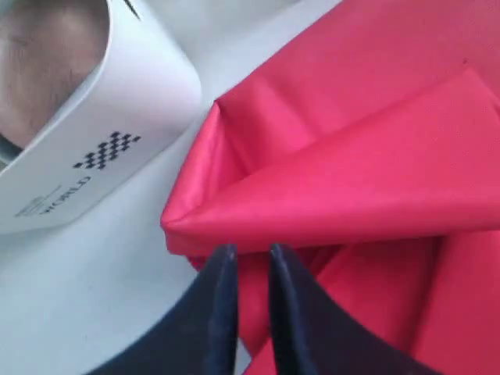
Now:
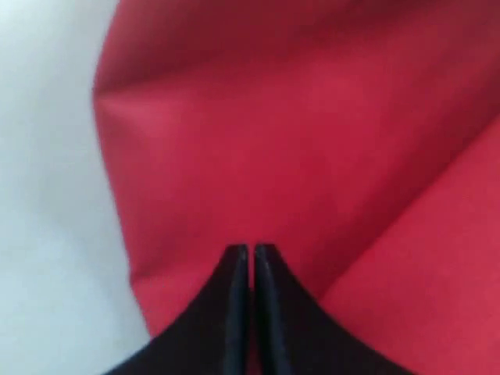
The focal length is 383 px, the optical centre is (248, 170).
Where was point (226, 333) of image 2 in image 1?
on the gripper
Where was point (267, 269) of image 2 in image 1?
on the gripper
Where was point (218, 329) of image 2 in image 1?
on the gripper
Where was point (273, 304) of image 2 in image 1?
on the gripper
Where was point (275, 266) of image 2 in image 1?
on the gripper
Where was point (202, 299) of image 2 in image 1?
on the gripper
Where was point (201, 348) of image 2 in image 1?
on the gripper
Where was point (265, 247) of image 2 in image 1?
on the gripper
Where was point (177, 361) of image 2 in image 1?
on the gripper
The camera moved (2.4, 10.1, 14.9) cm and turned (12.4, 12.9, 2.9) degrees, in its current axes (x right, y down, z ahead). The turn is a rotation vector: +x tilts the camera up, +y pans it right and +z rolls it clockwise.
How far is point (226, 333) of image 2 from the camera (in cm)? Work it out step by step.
Same point in image 1: it moves with the camera, so can't triangulate
Estimated depth: about 7.0 cm
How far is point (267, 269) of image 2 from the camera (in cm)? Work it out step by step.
Same point in image 1: it moves with the camera, so can't triangulate
Estimated depth: about 9.8 cm
